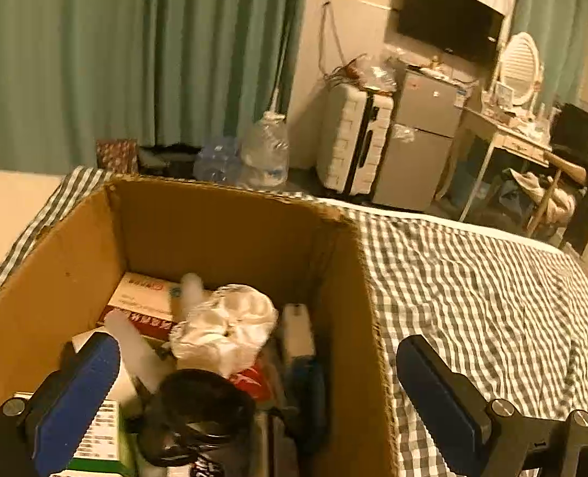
(1) Check which of the spot at pixel 217,148 and the spot at pixel 354,442 is farther from the camera.
Solution: spot at pixel 217,148
(2) Work out how far the checked bed located at 489,299 is from the camera's viewpoint. Answer in mm.
Solution: 450
(3) Locate a cardboard box and estimate the distance from the camera (mm).
Solution: 353,358, 203 mm
(4) The spot at pixel 258,124 and the green-and-white carton: which of them is farther from the lens?
Solution: spot at pixel 258,124
(5) Which lies at a shorter distance from the camera: the spot at pixel 472,182 or the spot at pixel 4,278?
Solution: spot at pixel 4,278
